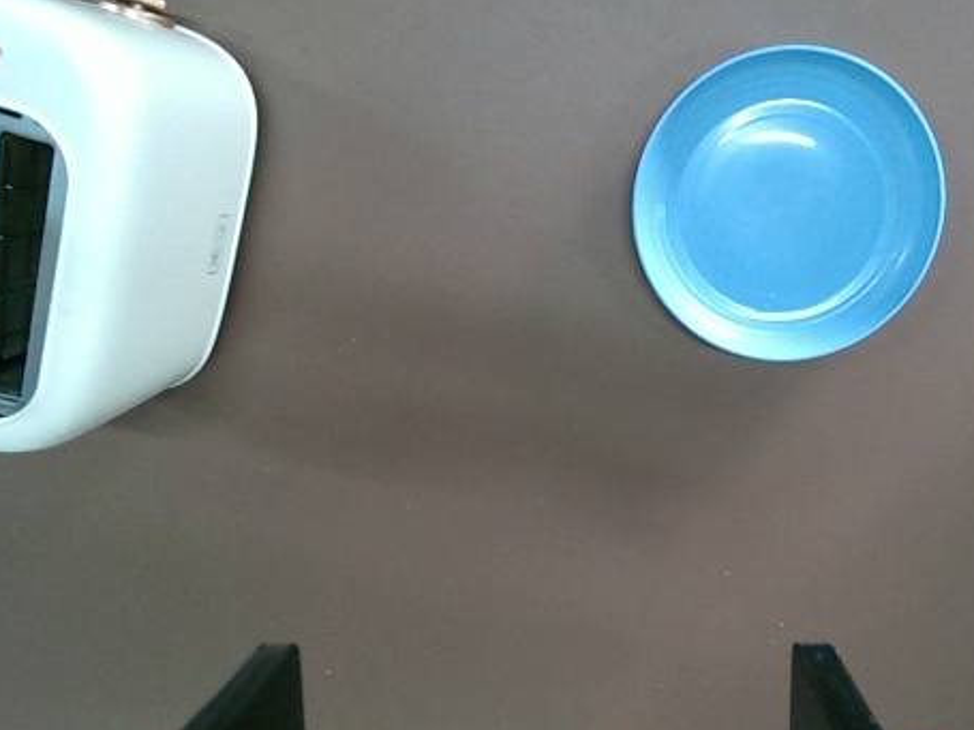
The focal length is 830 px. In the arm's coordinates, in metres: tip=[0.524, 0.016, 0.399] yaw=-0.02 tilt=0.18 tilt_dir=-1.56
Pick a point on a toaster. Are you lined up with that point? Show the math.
Toaster: at (93, 125)
Where the gripper would land: (582, 278)
Offset right in the image ≈ -0.216 m
Offset up in the image ≈ 0.107 m
Image right, in the arm's axes = (cos(yaw), sin(yaw)) = (cos(-0.02), sin(-0.02)) = (1.000, -0.020)
Image up, in the arm's axes = (-sin(yaw), cos(yaw)) = (0.020, 1.000)
Move = offset right × image right + offset up × image up = -0.216 × (1.000, -0.020) + 0.107 × (0.020, 1.000) = (-0.214, 0.111) m
Target = tip + move = (0.524, 0.016) + (-0.214, 0.111) = (0.310, 0.127) m
Distance to move = √((-0.214)² + 0.111²) = 0.241 m
Lined up (within 0.02 m)? 0.241 ≥ 0.02, so no
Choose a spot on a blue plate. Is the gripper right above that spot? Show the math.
Blue plate: at (788, 189)
Where the gripper would land: (582, 278)
Offset right in the image ≈ 0.137 m
Offset up in the image ≈ 0.056 m
Image right, in the arm's axes = (cos(yaw), sin(yaw)) = (cos(-0.02), sin(-0.02)) = (1.000, -0.020)
Image up, in the arm's axes = (-sin(yaw), cos(yaw)) = (0.020, 1.000)
Move = offset right × image right + offset up × image up = 0.137 × (1.000, -0.020) + 0.056 × (0.020, 1.000) = (0.138, 0.053) m
Target = tip + move = (0.524, 0.016) + (0.138, 0.053) = (0.662, 0.069) m
Distance to move = √(0.138² + 0.053²) = 0.148 m
Lined up (within 0.02 m)? 0.148 ≥ 0.02, so no
